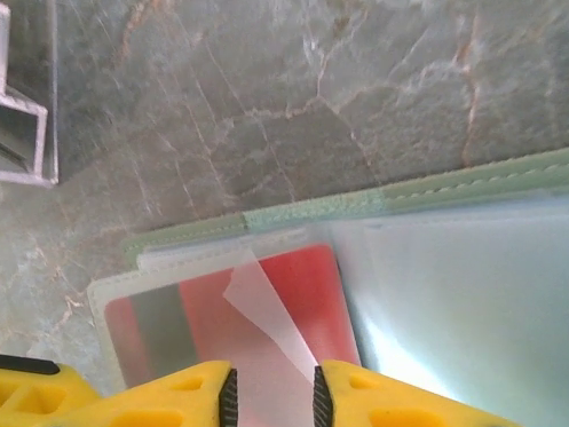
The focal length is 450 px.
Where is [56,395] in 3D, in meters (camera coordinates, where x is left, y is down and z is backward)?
(0.059, 0.047, -0.115)

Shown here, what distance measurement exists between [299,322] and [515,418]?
4.6cm

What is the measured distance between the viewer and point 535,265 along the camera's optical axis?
0.255 feet

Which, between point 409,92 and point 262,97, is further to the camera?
point 262,97

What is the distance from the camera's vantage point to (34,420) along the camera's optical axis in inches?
4.04

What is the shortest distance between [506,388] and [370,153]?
54mm

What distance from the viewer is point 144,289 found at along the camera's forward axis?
3.57 inches

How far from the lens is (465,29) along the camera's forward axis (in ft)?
0.27

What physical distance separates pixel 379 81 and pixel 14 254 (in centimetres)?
21.4

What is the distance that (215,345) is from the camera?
0.303ft

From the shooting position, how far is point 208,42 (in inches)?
4.63

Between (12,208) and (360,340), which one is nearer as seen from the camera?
(360,340)

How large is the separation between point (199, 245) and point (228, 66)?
5.5 centimetres

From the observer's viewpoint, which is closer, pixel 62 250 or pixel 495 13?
pixel 495 13

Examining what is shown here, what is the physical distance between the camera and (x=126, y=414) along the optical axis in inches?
2.69

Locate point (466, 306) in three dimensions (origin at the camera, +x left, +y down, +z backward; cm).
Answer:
(-3.5, 1.8, -8.6)

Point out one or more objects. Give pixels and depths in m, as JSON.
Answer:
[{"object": "holder", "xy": [452, 186], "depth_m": 0.091}, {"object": "red card", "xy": [303, 285], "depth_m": 0.099}]

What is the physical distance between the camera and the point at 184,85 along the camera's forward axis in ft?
0.42
